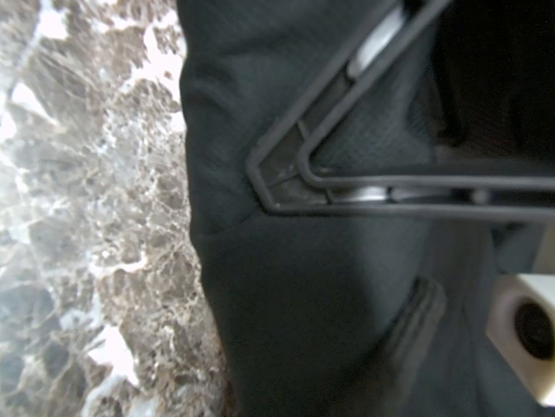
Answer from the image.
<question>Need to know the nearer one: the spot at pixel (293, 126) or the spot at pixel (84, 32).</question>
<answer>I'd say the spot at pixel (293, 126).</answer>
<question>how far between the spot at pixel (140, 170) and the spot at pixel (84, 32)</question>
<answer>4.2 centimeters or so.</answer>
<question>Does the spot at pixel (151, 138) fall at a range of less than 20 centimeters from the camera?</question>
<answer>Yep.</answer>
<question>Compute the depth of the spot at pixel (140, 170) in camera coordinates.</question>
<answer>It's roughly 9.0 centimeters from the lens.</answer>
<question>How much distance lies between the spot at pixel (87, 324) and the spot at pixel (151, 138), point to point?</question>
<answer>The distance is about 5.9 centimeters.</answer>
